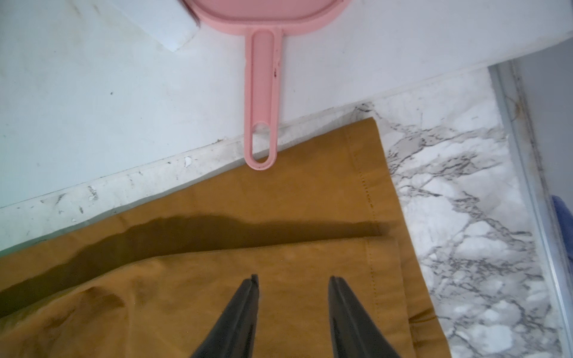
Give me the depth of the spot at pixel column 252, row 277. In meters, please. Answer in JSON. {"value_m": 0.15}
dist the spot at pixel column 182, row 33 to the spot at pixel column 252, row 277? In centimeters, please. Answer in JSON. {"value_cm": 16}
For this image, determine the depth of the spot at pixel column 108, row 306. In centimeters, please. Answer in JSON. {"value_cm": 16}
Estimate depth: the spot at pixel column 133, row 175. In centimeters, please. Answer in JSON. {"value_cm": 15}
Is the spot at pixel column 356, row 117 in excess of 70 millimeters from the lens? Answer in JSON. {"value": true}
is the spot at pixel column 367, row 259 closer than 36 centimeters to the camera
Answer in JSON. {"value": true}
